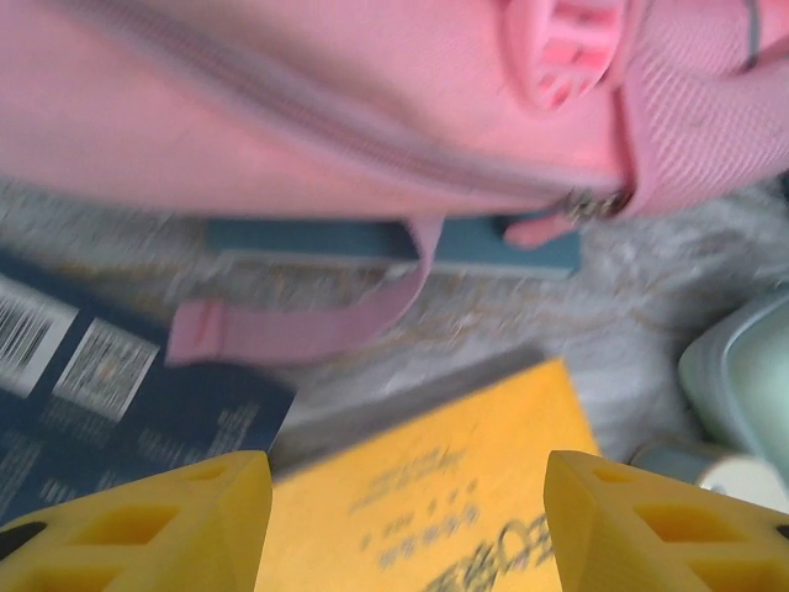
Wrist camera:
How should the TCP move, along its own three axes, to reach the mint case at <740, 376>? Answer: right by 12.7 cm, down by 3.5 cm, forward by 8.4 cm
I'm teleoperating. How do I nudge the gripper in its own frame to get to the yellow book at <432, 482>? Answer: right by 0.9 cm, down by 6.3 cm, forward by 5.9 cm
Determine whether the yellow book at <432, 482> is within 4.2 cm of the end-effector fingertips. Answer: no
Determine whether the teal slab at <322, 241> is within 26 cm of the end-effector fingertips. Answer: yes
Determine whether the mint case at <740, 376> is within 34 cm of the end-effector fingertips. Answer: yes
